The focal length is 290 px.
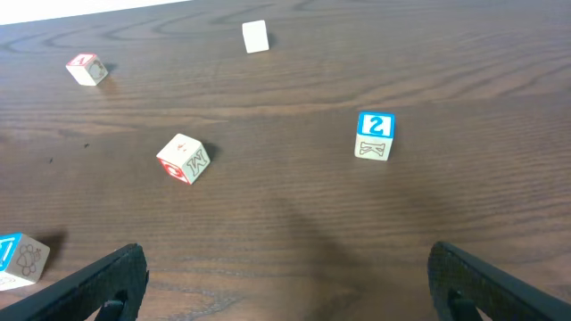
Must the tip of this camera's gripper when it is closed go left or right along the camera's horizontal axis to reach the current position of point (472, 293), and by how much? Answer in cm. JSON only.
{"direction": "right", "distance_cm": 4.7}

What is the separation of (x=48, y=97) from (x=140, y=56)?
13.4 cm

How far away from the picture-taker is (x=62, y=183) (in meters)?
0.289

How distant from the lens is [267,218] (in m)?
0.238

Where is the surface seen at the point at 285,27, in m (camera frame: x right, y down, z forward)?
(0.004, -0.199, 0.435)

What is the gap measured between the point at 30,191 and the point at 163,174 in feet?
0.453

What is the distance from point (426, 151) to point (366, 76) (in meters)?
0.124

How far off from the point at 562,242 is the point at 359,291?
14.5cm

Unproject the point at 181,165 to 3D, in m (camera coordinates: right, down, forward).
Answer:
(-0.086, 0.005, 0.247)

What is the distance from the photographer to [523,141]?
25.5 cm

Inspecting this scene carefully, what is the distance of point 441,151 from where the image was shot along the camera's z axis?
258mm

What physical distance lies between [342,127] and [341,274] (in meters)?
0.144

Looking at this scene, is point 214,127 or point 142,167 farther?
point 214,127

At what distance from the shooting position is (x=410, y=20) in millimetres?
405

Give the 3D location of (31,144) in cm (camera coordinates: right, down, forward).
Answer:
(-29.1, -1.6, 33.2)

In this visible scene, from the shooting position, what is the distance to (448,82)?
315 mm

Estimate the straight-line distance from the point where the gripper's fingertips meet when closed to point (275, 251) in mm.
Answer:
130

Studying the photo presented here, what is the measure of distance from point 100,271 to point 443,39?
16.84 inches

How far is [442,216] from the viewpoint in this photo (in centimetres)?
22.0

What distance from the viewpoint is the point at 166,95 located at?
1.186 ft

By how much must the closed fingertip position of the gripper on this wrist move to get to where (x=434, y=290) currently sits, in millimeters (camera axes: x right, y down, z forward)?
(47, 6, -6)

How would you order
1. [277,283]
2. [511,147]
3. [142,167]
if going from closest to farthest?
1. [277,283]
2. [511,147]
3. [142,167]

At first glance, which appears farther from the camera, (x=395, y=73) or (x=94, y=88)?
(x=94, y=88)

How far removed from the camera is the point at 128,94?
0.374 meters

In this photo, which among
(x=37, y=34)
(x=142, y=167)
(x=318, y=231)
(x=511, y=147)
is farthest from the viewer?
(x=37, y=34)

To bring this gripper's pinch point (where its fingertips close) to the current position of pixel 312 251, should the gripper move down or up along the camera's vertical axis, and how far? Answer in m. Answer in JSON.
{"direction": "down", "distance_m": 0.034}

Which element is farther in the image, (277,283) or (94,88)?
(94,88)
